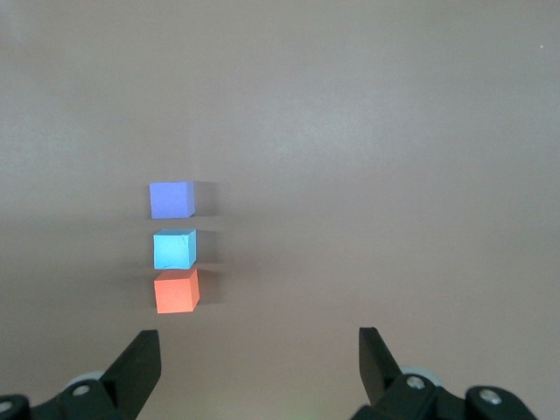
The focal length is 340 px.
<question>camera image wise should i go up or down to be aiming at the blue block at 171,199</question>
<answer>Go up to aim at the blue block at 171,199.</answer>
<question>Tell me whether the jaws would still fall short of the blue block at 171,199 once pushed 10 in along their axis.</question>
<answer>yep</answer>
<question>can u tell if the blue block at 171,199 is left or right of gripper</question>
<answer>Hmm, left.</answer>
